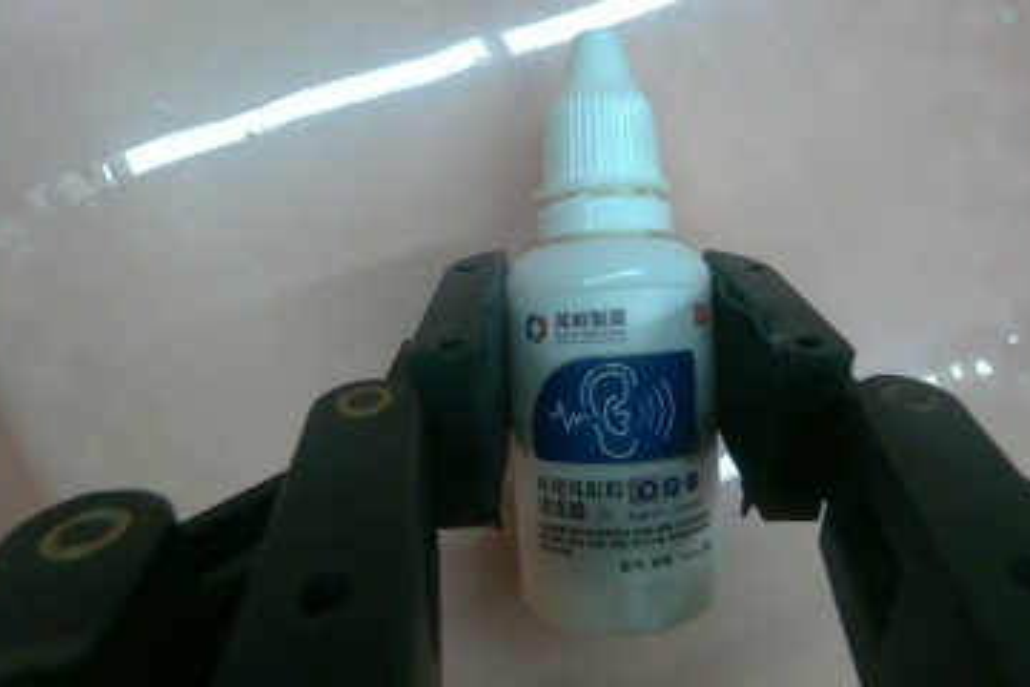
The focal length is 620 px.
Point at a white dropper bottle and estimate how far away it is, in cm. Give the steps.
Position in the image: (610, 379)
Endpoints: (511, 336), (708, 328)
Apparent span = √((708 - 511)² + (336 - 328)²) = 197 px
True span ≈ 2.5 cm
Distance from the camera = focal length · true span / apparent span = 620 · 2.5 / 197 = 7.9 cm
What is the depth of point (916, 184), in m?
0.112
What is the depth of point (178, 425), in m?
0.103
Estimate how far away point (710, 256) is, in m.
0.087
